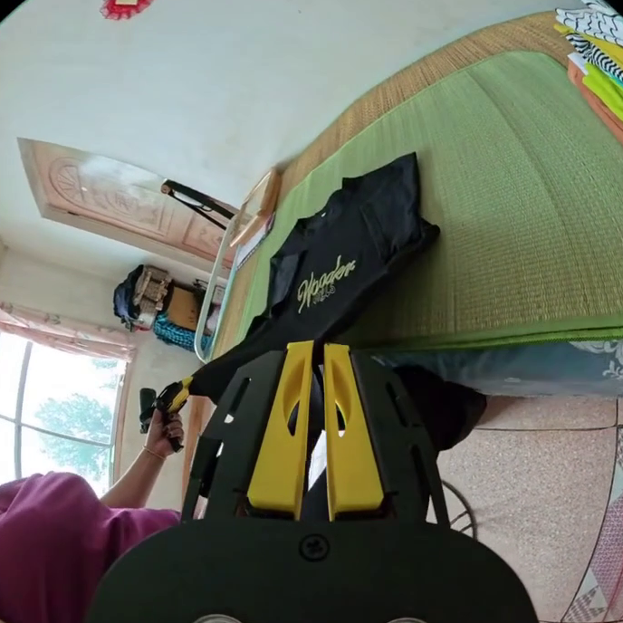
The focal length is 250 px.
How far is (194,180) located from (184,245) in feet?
3.982

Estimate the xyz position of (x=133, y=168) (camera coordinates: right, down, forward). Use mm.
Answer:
(-1398, -1186, 1586)

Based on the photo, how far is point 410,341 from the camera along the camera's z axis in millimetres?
439

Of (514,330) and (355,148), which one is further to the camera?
(355,148)

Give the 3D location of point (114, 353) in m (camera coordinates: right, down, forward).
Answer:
(-2.893, 0.506, 3.036)

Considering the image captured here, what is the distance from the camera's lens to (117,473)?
2.649 meters

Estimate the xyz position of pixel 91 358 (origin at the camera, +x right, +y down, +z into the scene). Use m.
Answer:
(-3.339, 0.560, 2.939)

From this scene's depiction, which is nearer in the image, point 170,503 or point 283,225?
point 283,225

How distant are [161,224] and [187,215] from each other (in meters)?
0.409

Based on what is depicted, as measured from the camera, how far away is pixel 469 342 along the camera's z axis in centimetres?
34.8

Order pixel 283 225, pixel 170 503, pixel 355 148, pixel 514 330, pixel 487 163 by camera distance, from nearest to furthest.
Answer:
1. pixel 514 330
2. pixel 487 163
3. pixel 355 148
4. pixel 283 225
5. pixel 170 503

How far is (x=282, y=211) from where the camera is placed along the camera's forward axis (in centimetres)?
129.4

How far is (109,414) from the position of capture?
2.969 meters

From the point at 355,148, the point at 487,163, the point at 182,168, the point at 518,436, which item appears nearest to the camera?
the point at 487,163

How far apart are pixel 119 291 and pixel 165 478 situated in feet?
9.178

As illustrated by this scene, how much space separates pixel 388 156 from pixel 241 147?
1.088 metres

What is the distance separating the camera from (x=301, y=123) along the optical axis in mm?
1208

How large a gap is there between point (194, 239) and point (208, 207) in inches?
32.00

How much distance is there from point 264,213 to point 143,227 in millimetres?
1898

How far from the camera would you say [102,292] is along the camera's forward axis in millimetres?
3100

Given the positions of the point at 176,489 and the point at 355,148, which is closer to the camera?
the point at 355,148

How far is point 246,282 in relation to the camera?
1.380m

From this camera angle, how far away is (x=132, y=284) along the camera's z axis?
8.519 ft
